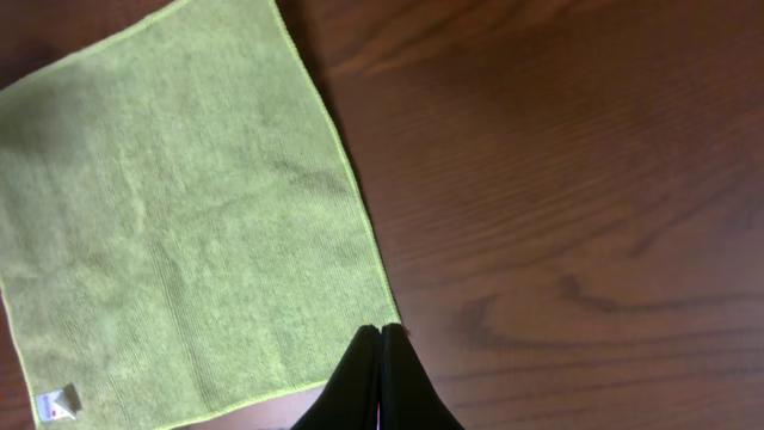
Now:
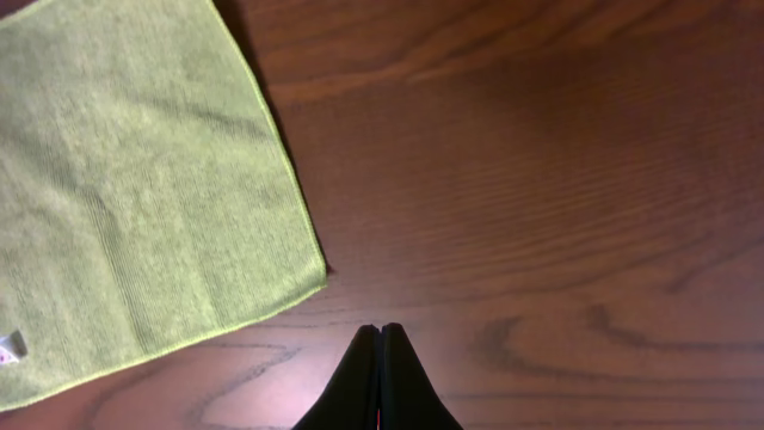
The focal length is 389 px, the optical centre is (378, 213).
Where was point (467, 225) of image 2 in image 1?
[435, 210]
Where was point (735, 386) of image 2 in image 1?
[700, 339]
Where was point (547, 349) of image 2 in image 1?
[523, 323]
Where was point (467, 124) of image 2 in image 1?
[426, 112]
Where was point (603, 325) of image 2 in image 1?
[574, 294]
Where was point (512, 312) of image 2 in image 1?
[487, 291]
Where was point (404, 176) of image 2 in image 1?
[369, 168]
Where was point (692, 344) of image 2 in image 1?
[659, 304]
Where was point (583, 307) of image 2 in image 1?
[553, 279]
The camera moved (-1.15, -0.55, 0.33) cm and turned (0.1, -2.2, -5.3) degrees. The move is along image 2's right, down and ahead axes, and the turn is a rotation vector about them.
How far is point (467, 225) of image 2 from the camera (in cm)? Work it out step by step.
In image 1: (435, 210)
Lens distortion: small
Without the rotation = (435, 210) rotated by (-0.1, 2.2, 5.3) degrees = (450, 217)
Parallax in x = 450 - 467 = -17 px
Pixels from centre = 450 - 378 = 72 px
Depth = (focal length · move right - pixels from centre · move ahead) / parallax = (389 · (-1.15) - 72 · 0.33) / (-17) = (-447.35 - 23.76) / (-17) = -471.11 / (-17) = 27.7 cm
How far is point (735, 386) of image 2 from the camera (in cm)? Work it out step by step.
In image 1: (700, 339)
Lens distortion: small
Without the rotation = (700, 339) rotated by (-0.1, 2.2, 5.3) degrees = (713, 375)
Parallax in x = 713 - 735 = -22 px
Pixels from centre = 713 - 378 = 335 px
Depth = (focal length · move right - pixels from centre · move ahead) / parallax = (389 · (-1.15) - 335 · 0.33) / (-22) = (-447.35 - 110.55) / (-22) = -557.9 / (-22) = 25.4 cm
